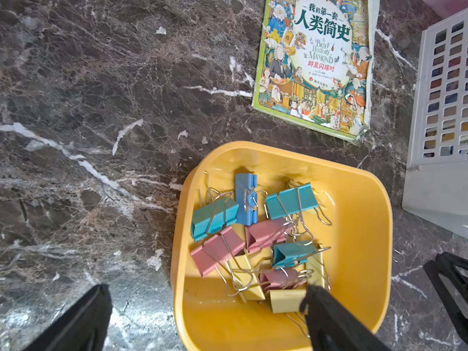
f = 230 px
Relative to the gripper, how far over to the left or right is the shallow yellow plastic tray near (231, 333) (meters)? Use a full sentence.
The arm's lateral step to align the jaws with the shallow yellow plastic tray near (231, 333) is 0.021 meters right.
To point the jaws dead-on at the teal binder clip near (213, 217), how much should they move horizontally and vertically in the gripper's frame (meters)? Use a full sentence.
To center the teal binder clip near (213, 217) on the tool axis, the gripper moves 0.006 meters right and 0.049 meters down.
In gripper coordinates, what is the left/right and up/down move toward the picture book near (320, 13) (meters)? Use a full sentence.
The in-plane displacement from the gripper axis to the picture book near (320, 13) amounts to 0.158 meters right and 0.127 meters up.
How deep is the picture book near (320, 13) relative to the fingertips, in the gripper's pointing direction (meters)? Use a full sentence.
The remaining forward travel before the fingers are even with the picture book near (320, 13) is 0.307 meters.
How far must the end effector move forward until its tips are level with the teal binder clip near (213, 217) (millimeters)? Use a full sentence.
Along where the gripper points, the separation between its tips and the teal binder clip near (213, 217) is 114 millimeters.
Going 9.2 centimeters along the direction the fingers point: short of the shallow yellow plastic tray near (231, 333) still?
no
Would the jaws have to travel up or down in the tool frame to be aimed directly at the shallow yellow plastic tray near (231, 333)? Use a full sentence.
For pointing at the shallow yellow plastic tray near (231, 333), the required vertical shift in the gripper frame is down.
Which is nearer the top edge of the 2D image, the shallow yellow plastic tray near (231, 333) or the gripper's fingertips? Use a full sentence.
The gripper's fingertips are nearer the top of the 2D image than the shallow yellow plastic tray near (231, 333).
